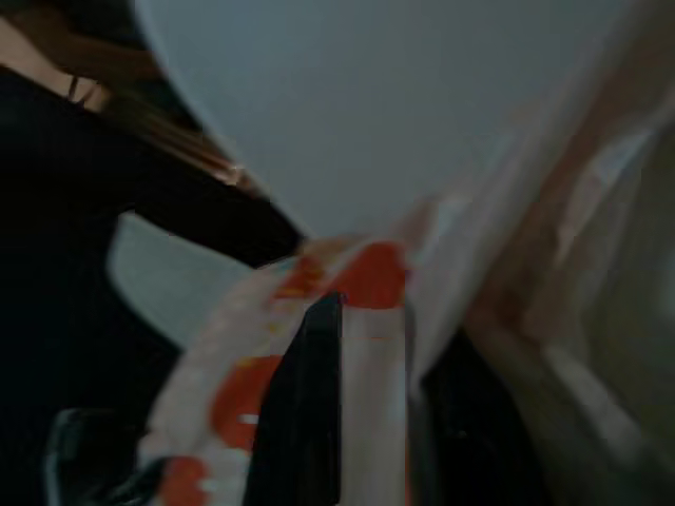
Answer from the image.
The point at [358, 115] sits 31.9 centimetres from the camera.
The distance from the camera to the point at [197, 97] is 37.6 centimetres.
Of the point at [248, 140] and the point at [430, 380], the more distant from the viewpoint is the point at [248, 140].
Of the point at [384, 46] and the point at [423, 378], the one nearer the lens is the point at [423, 378].
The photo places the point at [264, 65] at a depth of 33.2 centimetres.
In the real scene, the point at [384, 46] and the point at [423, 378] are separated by 26.2 centimetres, point to point.
